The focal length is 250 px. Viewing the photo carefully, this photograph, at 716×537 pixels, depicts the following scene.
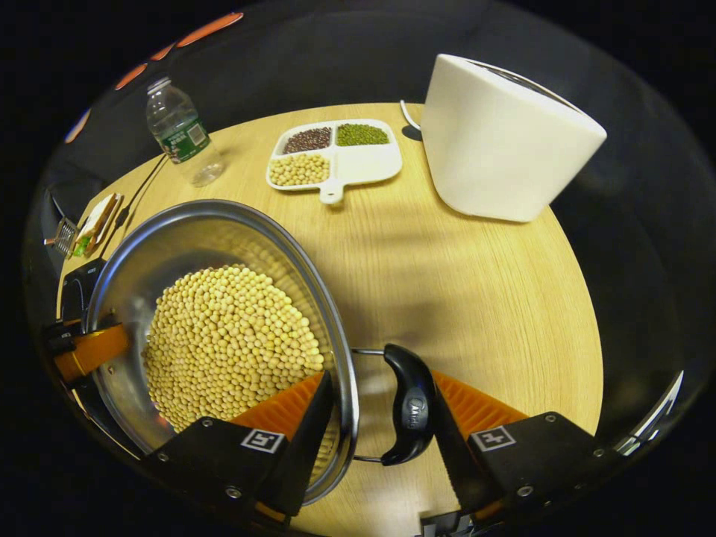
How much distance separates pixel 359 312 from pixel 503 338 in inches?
4.79

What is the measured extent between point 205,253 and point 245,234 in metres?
0.06

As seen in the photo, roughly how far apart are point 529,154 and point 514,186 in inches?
1.56

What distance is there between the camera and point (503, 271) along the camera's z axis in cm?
18.9

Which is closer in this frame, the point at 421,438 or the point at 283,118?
the point at 421,438

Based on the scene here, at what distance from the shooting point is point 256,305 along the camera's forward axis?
6.80 inches

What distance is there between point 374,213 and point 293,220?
78 millimetres

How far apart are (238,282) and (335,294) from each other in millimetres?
83

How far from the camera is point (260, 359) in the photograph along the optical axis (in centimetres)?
15.2

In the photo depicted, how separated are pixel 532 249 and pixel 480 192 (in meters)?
0.10

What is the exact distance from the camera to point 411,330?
0.556 feet

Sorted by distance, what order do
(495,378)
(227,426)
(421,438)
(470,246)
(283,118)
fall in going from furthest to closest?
(283,118) → (470,246) → (495,378) → (421,438) → (227,426)

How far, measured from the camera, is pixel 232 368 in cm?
14.8

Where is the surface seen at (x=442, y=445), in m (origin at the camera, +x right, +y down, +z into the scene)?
(0.037, 0.094, 0.076)

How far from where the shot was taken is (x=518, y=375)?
145mm

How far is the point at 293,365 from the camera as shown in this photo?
150mm

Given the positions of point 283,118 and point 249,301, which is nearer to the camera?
point 249,301

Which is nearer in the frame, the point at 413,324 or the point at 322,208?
the point at 413,324

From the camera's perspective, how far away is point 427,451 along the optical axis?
12.5cm

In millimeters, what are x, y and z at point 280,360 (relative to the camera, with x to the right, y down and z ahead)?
(-57, 74, 152)

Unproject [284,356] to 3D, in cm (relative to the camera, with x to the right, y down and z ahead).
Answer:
(-5.3, 7.1, 15.4)

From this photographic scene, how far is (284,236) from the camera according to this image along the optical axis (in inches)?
4.95

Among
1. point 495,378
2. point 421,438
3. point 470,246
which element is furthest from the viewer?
point 470,246
